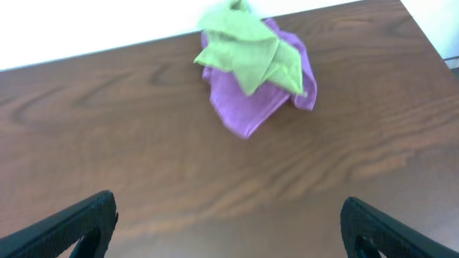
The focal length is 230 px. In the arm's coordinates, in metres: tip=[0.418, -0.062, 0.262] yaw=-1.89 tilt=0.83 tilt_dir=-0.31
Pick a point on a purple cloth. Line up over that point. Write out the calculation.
Purple cloth: at (242, 110)
Spot straight below the gripper: (230, 223)
Offset right in the picture ≈ 0.019 m
Offset up in the picture ≈ 0.169 m
Picture right, in the arm's axes = (cos(yaw), sin(yaw)) = (cos(-1.89), sin(-1.89)) = (-0.314, -0.949)
Picture up, in the arm's axes = (-sin(yaw), cos(yaw)) = (0.949, -0.314)
Move = offset right · picture right + offset up · picture up = 0.019 · (-0.314, -0.949) + 0.169 · (0.949, -0.314) = (0.154, -0.071) m
New position = tip + move = (0.418, -0.062) + (0.154, -0.071) = (0.572, -0.133) m
Distance to move = √(0.154² + (-0.071)²) = 0.170 m
Already lined up (within 0.02 m)? 0.170 ≥ 0.02, so no
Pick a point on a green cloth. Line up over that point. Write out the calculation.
Green cloth: at (246, 51)
Spot straight below the gripper: (230, 223)
Offset right in the picture ≈ 0.025 m
Offset up in the picture ≈ 0.255 m
Picture right, in the arm's axes = (cos(yaw), sin(yaw)) = (cos(-1.89), sin(-1.89)) = (-0.314, -0.949)
Picture up, in the arm's axes = (-sin(yaw), cos(yaw)) = (0.949, -0.314)
Move = offset right · picture right + offset up · picture up = 0.025 · (-0.314, -0.949) + 0.255 · (0.949, -0.314) = (0.234, -0.104) m
New position = tip + move = (0.418, -0.062) + (0.234, -0.104) = (0.652, -0.166) m
Distance to move = √(0.234² + (-0.104)²) = 0.256 m
Already lined up (within 0.02 m)? 0.256 ≥ 0.02, so no
